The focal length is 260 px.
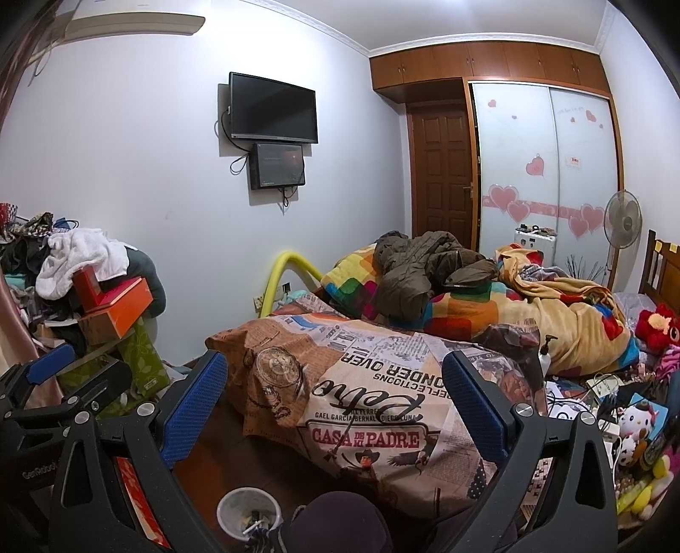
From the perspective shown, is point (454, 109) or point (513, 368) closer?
point (513, 368)

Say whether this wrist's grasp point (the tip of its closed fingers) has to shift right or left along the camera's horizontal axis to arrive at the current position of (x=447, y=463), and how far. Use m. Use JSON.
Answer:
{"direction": "right", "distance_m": 0.230}

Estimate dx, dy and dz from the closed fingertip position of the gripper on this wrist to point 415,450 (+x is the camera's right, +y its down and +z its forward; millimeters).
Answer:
(173, 314, 314)

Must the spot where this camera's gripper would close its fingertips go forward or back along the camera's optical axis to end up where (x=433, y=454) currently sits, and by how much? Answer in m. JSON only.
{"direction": "forward", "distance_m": 0.289}

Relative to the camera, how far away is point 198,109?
1069 mm

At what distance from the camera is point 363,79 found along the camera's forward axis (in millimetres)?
2086

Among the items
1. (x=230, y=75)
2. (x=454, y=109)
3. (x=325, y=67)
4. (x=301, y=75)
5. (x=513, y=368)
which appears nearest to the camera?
(x=513, y=368)

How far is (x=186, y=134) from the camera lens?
106.9 centimetres

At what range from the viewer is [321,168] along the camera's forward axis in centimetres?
190.4

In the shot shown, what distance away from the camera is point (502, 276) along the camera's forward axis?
91.0cm

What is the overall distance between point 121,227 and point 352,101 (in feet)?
7.112

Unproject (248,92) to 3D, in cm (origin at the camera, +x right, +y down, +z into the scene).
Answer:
(-48.7, -110.4, 118.4)

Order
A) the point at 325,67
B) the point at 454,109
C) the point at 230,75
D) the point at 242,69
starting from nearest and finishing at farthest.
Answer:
1. the point at 230,75
2. the point at 242,69
3. the point at 325,67
4. the point at 454,109

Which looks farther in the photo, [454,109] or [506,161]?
[454,109]

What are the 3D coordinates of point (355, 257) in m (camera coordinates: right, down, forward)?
(0.114, -0.115, 1.275)

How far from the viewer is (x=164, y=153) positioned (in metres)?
1.007

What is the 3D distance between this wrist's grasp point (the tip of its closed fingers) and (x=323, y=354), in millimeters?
639

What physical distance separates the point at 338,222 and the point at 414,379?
1.751m

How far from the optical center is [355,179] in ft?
7.465

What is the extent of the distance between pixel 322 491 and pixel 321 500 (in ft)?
1.794

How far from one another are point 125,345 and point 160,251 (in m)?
0.626

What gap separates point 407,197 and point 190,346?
291.3 centimetres

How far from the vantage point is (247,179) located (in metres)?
1.438

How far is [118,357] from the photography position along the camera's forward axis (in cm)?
64.2

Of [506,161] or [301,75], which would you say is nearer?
[301,75]

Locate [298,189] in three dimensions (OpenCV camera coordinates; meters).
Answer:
(-0.241, -0.649, 1.773)

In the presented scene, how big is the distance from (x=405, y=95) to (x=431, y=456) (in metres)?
3.242
